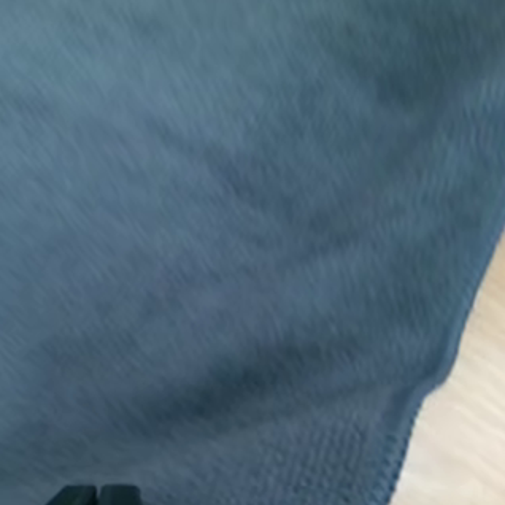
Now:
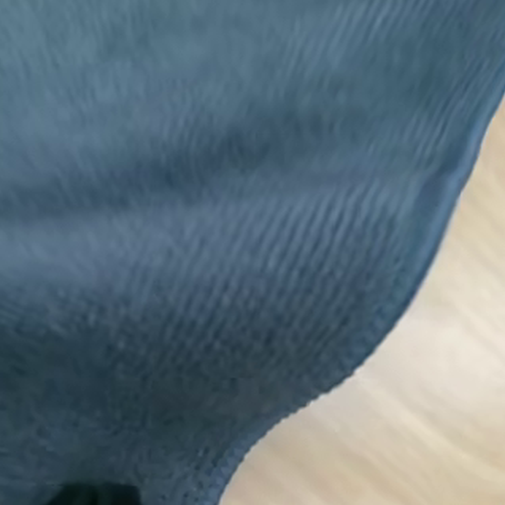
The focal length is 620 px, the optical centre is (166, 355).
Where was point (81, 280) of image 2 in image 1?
[142, 496]
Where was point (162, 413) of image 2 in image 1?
out of view
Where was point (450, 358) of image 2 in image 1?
out of view
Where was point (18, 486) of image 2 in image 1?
out of view
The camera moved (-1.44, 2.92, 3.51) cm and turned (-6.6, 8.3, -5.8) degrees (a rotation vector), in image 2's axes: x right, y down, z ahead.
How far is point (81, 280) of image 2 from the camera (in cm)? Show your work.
Same point in image 1: (142, 496)
Lens distortion: small
Corrected for the turn = (142, 496) rotated by (6.6, -8.3, 5.8) degrees = (42, 417)
Parallax in y = 417 − 280 = 137 px
Pixels from centre = 417 − 355 = 62 px
Depth = (focal length × move down − pixels from centre × move ahead) ÷ parallax = (620 × 2.92 − 62 × 3.51) ÷ 137 = (1810.4 − 217.62) ÷ 137 = 1592.78 ÷ 137 = 11.6 cm
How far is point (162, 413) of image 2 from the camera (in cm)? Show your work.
Same point in image 1: out of view, so can't triangulate
Depth by eye ≈ 12.5 cm
